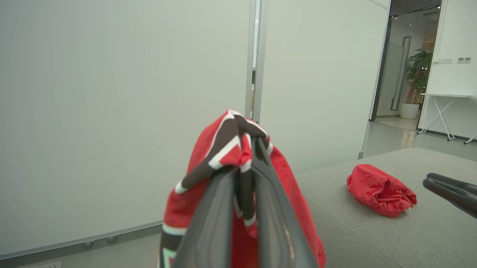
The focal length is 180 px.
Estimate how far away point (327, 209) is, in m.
0.520
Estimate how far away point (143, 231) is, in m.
0.807
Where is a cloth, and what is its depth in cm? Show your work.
Location: (376, 189)
Endpoints: (371, 208), (391, 175)
Apparent size = sqrt((391 - 371)^2 + (208 - 175)^2) = 39 px
Actual size: about 9.7 cm
Distance = focal length * actual size / apparent size = 180 * 9.7 / 39 = 44.8 cm
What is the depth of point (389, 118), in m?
4.201
